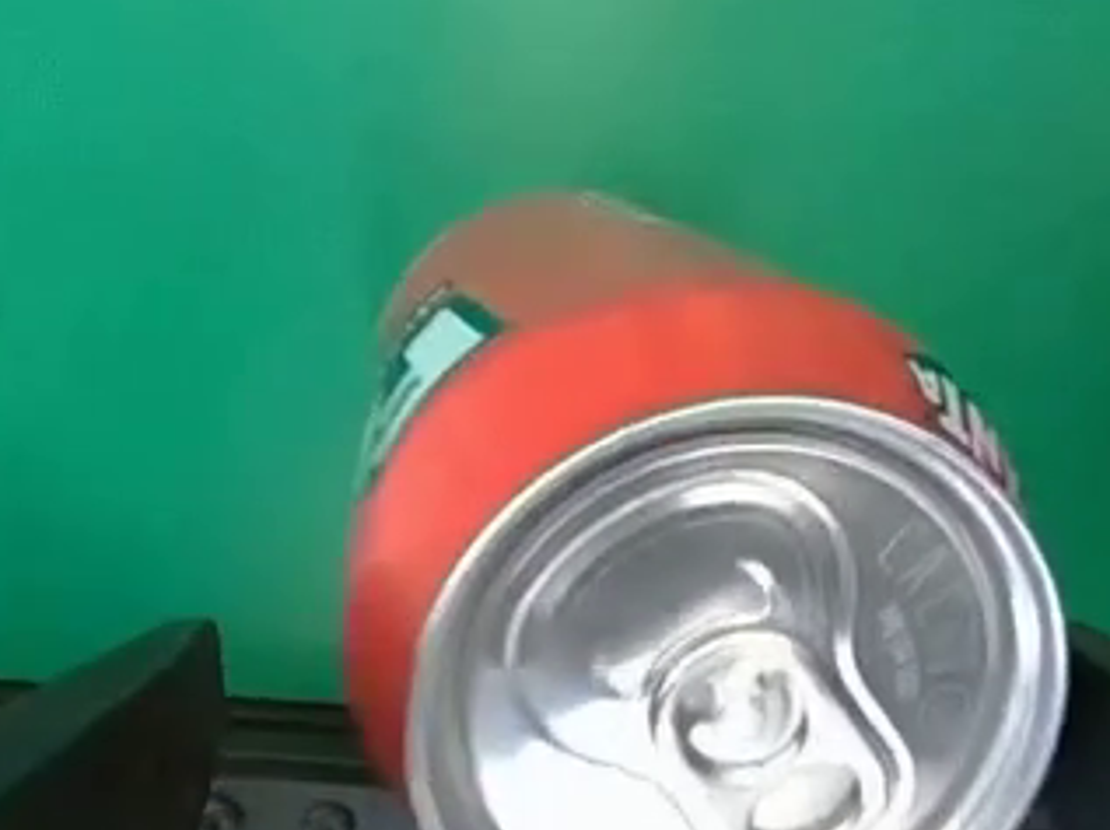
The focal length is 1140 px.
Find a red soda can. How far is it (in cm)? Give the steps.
Location: (705, 670)
Edge pixels: (352, 553), (1066, 678)
Span in pixels = √((1066 − 352)² + (678 − 553)²) = 725 px
Real span ≈ 6.0 cm
Depth = focal length × real span / span in pixels = 1140 × 6.0 / 725 = 9.4 cm
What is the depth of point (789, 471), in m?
0.087
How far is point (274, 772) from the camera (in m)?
0.206
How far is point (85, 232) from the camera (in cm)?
19.3
